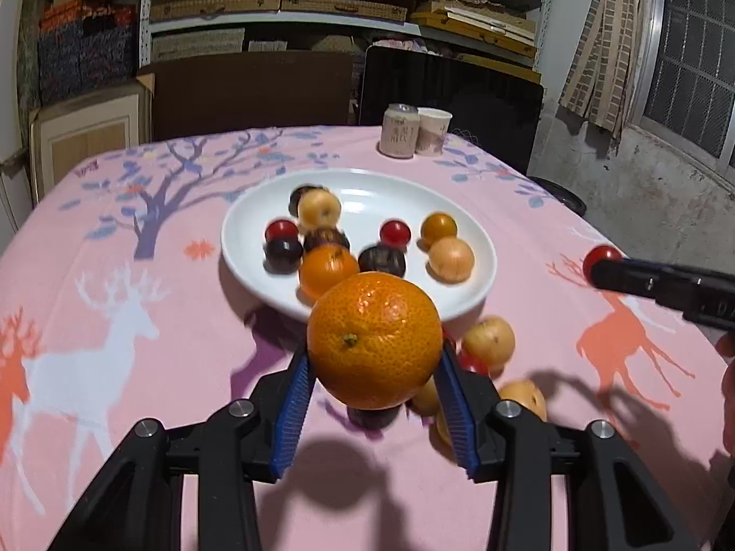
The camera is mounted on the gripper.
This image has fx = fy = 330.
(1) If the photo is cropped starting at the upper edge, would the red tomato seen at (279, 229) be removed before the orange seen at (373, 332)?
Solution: Yes
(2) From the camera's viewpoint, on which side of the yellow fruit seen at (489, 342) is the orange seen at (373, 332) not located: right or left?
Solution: Right
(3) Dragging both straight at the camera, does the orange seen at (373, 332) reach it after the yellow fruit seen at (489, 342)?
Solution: No
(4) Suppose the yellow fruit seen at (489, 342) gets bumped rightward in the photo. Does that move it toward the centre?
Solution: No
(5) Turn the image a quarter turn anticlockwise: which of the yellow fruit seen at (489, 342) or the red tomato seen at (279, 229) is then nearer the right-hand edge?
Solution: The yellow fruit
